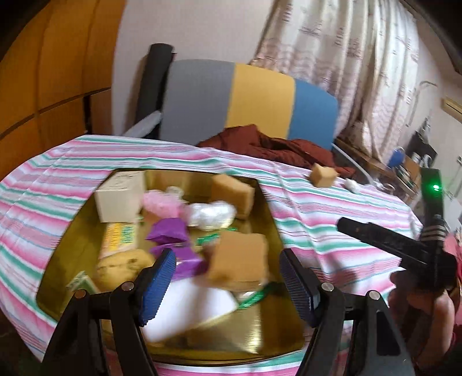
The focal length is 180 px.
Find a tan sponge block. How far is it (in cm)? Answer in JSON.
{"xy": [230, 189], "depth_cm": 26.8}
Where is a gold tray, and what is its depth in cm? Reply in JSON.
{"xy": [268, 329], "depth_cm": 16.0}
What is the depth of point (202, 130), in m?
0.95
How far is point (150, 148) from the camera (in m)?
0.46
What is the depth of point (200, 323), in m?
0.14
